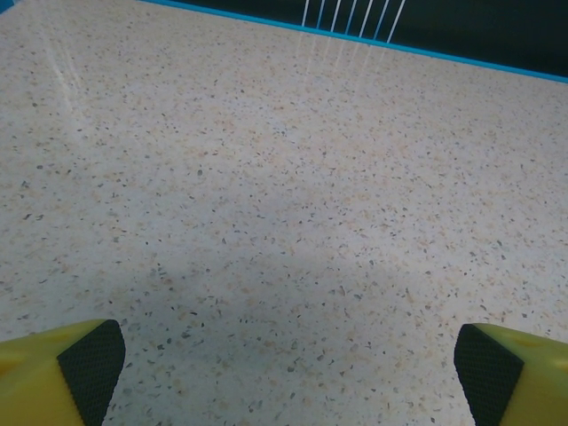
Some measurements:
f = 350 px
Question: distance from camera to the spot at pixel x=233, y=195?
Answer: It's 0.227 m away.

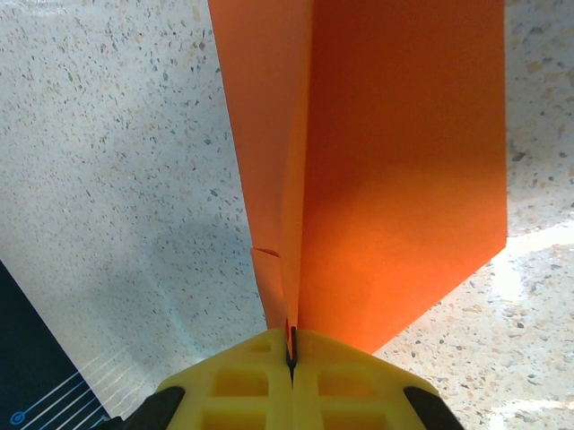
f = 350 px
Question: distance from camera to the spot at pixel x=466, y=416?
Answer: It's 0.148 m away.

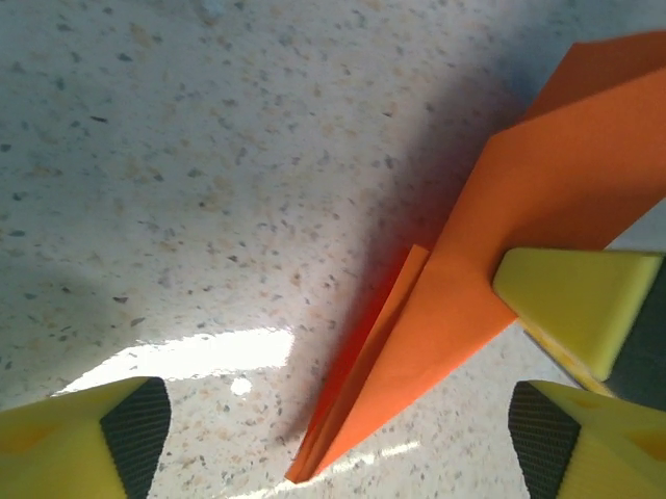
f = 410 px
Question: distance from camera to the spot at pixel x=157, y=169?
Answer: It's 0.101 m away.

